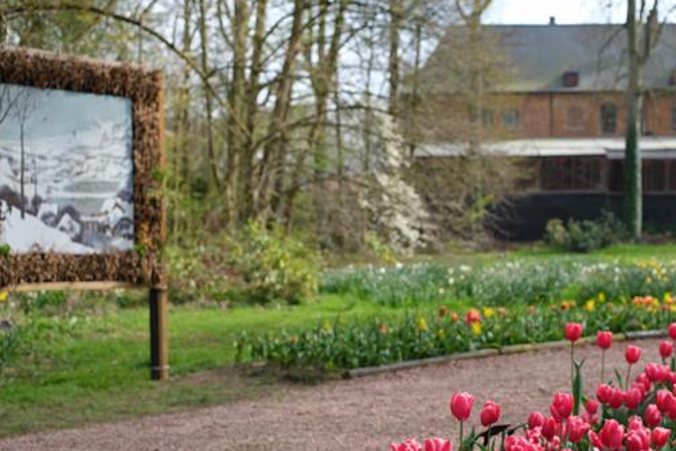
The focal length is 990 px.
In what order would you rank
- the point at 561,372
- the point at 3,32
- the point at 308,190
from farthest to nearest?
the point at 308,190, the point at 3,32, the point at 561,372

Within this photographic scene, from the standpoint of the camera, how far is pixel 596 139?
1656 inches

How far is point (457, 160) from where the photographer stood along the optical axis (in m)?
18.8

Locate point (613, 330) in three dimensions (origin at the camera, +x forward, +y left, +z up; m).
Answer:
(9.98, -2.83, -1.08)

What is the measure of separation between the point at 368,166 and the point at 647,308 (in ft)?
24.8

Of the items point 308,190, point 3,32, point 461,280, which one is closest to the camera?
point 3,32

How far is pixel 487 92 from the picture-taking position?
26647 millimetres

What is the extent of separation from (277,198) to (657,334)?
876 cm

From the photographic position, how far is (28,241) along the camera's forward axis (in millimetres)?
7783

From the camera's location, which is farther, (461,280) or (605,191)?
(605,191)

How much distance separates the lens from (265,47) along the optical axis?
16267 mm

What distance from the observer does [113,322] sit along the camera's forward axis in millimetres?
12220

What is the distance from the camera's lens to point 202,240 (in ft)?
51.3

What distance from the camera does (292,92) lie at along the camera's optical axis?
1644cm

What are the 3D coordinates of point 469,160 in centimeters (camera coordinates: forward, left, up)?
(1890, -251, 123)

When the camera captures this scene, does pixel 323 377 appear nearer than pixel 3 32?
Yes

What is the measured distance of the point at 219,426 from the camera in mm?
6358

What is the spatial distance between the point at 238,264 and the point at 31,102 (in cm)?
735

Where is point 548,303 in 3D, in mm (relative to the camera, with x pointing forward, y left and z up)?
(13121, -2831, -1044)

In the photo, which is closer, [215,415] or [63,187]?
[215,415]

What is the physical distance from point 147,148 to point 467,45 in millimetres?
13656

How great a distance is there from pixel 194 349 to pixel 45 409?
2986mm

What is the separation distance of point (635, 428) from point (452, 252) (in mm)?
16483
